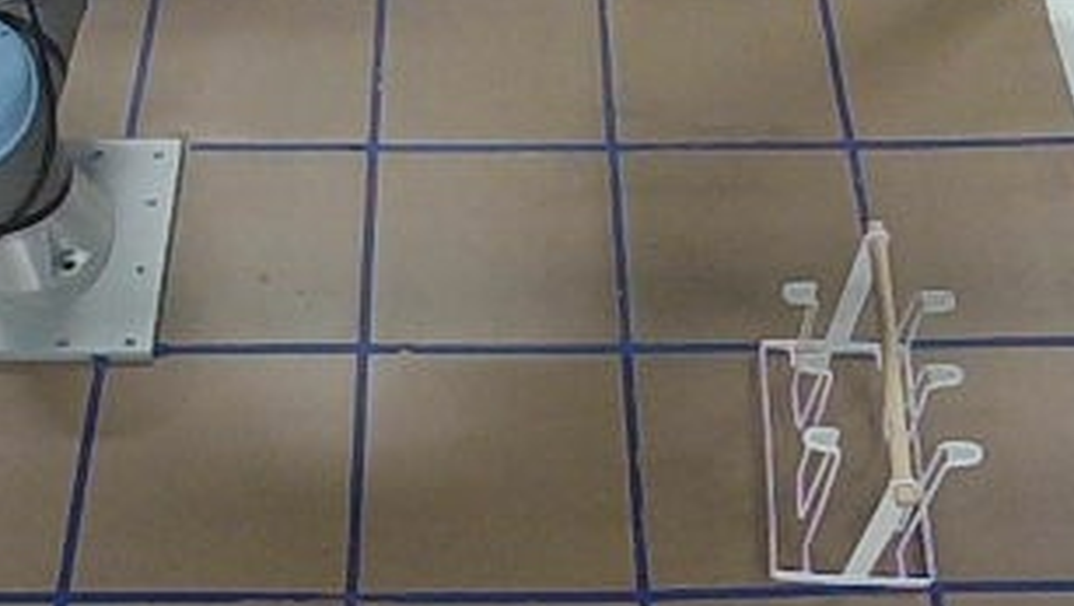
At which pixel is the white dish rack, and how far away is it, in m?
(858, 478), 1.107 m
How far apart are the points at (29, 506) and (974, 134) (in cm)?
97.2
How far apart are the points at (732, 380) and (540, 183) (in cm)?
28.3
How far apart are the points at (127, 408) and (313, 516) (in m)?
0.204
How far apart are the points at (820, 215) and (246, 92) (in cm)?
59.6
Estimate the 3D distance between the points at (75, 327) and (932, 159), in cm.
84.3
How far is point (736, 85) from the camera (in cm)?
133.9
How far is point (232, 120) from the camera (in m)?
1.315
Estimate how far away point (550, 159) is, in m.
1.293
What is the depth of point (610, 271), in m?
1.222
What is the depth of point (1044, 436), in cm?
112.7
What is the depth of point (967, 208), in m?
1.254
